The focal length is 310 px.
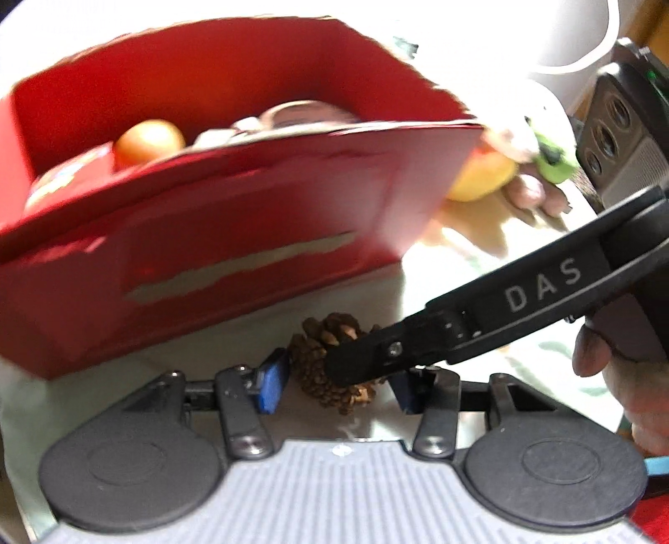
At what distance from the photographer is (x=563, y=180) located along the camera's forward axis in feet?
0.972

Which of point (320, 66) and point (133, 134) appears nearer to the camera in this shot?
point (133, 134)

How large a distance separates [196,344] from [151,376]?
3.6 cm

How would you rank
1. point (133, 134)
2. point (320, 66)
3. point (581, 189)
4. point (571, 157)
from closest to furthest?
1. point (133, 134)
2. point (320, 66)
3. point (571, 157)
4. point (581, 189)

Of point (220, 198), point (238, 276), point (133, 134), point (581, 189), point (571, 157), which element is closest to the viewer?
point (220, 198)

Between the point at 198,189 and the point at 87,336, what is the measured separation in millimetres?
102

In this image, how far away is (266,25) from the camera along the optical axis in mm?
185

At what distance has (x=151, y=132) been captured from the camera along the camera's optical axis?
182 mm

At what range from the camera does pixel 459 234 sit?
0.870 feet

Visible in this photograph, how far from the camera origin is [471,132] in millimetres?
130

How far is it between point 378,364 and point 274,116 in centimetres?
20.3

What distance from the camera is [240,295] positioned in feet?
0.526

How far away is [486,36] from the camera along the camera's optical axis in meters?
0.608

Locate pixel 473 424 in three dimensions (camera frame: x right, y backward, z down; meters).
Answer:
(0.085, -0.175, 0.095)

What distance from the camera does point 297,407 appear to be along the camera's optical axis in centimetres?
16.8

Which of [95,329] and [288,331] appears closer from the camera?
[95,329]

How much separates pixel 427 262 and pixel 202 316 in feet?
0.557

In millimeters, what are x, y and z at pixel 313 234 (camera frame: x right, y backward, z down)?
(-14, -143, -20)

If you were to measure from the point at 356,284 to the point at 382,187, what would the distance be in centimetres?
9.4

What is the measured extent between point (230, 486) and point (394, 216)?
0.494 feet

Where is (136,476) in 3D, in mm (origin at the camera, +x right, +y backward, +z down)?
(-38, -38, 36)

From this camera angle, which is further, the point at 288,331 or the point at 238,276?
the point at 288,331

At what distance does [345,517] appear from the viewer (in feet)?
0.127
